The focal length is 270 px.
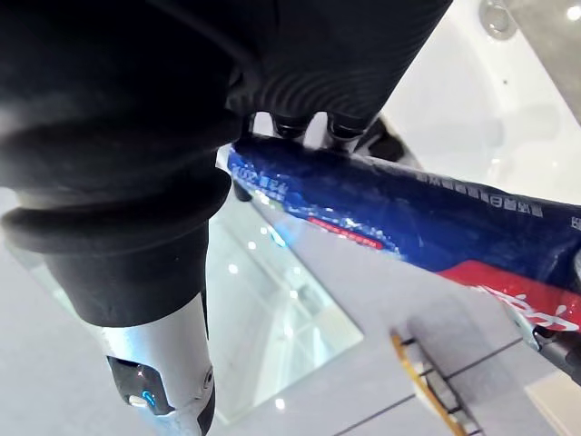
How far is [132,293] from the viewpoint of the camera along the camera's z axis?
60 mm

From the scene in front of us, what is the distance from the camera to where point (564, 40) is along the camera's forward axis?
0.241 meters

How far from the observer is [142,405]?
0.258ft

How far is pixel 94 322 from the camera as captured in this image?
2.54 inches

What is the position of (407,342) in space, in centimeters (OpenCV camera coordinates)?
(28.2, 25.7, 61.7)

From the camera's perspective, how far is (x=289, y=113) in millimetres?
88

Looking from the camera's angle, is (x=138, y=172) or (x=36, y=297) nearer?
(x=138, y=172)

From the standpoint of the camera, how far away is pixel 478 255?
0.314 ft

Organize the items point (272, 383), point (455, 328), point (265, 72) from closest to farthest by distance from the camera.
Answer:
point (265, 72) → point (455, 328) → point (272, 383)

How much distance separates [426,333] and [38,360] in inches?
44.20

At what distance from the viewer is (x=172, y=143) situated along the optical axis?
1.91 inches

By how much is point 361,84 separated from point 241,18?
0.137ft

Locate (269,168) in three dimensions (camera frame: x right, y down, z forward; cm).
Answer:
(-0.5, -2.5, 11.6)

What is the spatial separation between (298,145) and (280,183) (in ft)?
0.062

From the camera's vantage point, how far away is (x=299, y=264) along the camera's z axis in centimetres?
68.3

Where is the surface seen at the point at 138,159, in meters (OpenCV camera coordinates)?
(-0.024, -0.012, 0.047)

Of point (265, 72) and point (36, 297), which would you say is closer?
point (265, 72)

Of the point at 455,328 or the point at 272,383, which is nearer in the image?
the point at 455,328

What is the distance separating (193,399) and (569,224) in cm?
13.2

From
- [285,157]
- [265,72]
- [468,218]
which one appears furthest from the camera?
[285,157]

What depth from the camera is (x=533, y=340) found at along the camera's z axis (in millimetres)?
142

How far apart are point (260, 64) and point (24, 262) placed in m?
1.024
